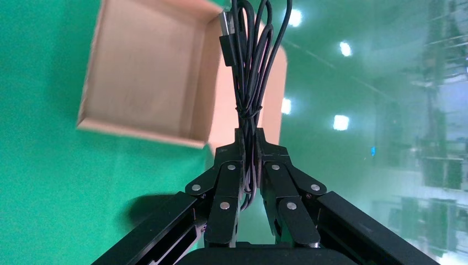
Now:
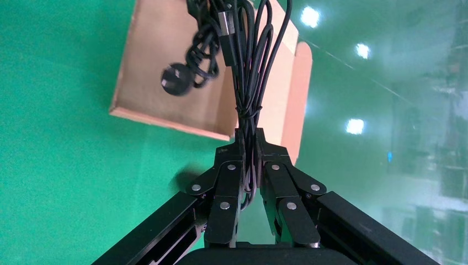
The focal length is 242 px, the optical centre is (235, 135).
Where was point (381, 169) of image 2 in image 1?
[364, 164]
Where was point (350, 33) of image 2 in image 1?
[328, 32]
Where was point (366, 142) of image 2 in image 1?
[350, 138]
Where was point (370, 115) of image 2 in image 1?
[353, 112]
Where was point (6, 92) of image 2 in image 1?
out of view
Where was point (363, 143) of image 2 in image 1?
[347, 139]
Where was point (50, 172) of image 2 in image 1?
[14, 193]
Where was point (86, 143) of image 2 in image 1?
[54, 159]
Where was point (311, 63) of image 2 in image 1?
[286, 63]
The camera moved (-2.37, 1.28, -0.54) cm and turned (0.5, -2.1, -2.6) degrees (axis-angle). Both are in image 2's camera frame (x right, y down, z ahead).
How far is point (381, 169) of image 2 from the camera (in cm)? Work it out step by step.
In image 1: (364, 164)
Lens distortion: small
Without the rotation = (364, 164) rotated by (-0.5, 2.1, 2.6) degrees = (374, 173)
Parallax in x = 374 - 381 = -7 px, too small to triangulate
Depth ≈ 72.6 cm
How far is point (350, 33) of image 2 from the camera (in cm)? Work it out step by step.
In image 1: (328, 32)
Lens distortion: small
Without the rotation = (328, 32) rotated by (-0.5, 2.1, 2.6) degrees = (343, 38)
Parallax in x = 343 - 350 = -7 px, too small to triangulate
Depth ≈ 64.2 cm
